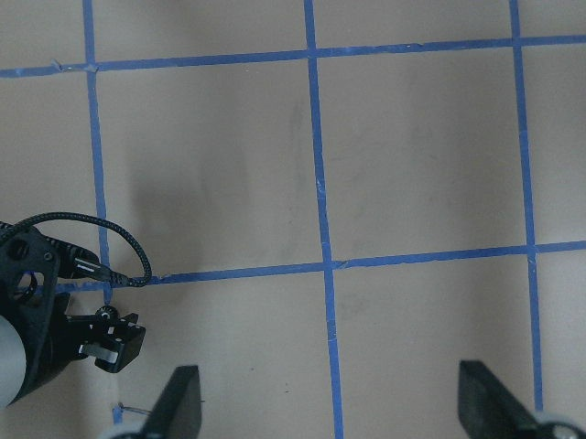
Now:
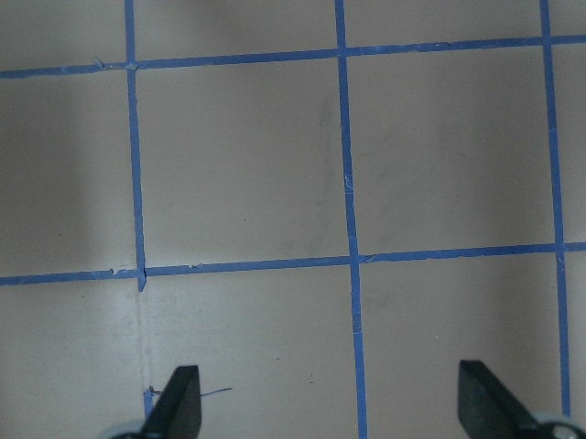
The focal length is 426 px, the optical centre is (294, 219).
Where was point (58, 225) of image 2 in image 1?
hidden
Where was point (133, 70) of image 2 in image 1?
[93, 73]
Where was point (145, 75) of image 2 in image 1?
[105, 77]
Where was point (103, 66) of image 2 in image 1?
[60, 68]
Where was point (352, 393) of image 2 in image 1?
[328, 401]
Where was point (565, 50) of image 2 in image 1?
[535, 52]
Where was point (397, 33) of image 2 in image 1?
[368, 34]
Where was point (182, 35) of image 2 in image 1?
[145, 35]
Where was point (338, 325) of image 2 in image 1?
[312, 332]
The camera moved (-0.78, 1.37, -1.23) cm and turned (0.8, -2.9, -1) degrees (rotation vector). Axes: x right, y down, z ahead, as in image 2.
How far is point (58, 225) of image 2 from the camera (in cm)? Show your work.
Match in image 1: hidden, so can't triangulate
Depth ≈ 49.2 cm
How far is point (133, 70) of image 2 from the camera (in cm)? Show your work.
Match in image 1: (93, 73)
Lens distortion: small
Corrected for the turn = (93, 73) rotated by (-0.8, 2.9, 1) degrees = (122, 80)
Parallax in x = 122 - 133 = -11 px
Pixels from centre = 122 - 294 = -172 px
Depth = (focal length * move right - pixels from centre * move ahead) / parallax = (426 * (-0.78) - (-172) * (-1.23)) / (-11) = (-332.28 - 211.56) / (-11) = -543.84 / (-11) = 49.4 cm
